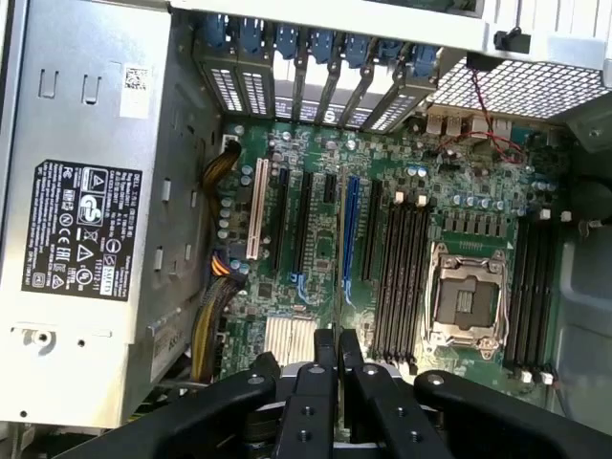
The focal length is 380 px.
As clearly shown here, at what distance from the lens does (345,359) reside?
4.92 inches

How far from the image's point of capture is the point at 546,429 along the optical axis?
7.9cm

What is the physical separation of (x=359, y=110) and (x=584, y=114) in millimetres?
170

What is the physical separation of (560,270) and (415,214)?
15.2 centimetres

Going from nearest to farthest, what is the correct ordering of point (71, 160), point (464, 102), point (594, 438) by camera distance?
1. point (594, 438)
2. point (71, 160)
3. point (464, 102)

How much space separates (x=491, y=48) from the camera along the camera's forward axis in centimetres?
19.0

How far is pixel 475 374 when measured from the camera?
345 mm

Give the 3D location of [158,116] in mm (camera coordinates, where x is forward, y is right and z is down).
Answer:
(182, -72, -57)

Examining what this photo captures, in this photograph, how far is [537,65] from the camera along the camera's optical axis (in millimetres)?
227

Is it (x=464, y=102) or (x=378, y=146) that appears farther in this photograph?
(x=378, y=146)

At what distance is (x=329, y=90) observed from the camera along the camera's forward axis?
254mm

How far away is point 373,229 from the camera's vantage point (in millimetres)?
332

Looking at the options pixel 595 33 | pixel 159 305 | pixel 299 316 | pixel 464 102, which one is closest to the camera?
pixel 159 305

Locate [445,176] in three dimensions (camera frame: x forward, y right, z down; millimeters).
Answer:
(343, 128, -52)

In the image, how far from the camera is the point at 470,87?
0.267 metres

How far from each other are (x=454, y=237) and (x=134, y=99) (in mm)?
281

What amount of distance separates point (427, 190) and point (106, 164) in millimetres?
263

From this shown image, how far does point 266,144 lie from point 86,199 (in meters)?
0.179

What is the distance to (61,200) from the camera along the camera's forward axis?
17.9 centimetres

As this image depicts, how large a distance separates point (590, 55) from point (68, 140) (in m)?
0.266

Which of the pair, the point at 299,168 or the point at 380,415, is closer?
the point at 380,415

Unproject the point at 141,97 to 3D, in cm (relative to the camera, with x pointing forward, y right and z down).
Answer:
(18.2, -8.0, -6.6)

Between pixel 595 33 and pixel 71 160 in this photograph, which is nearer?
pixel 71 160
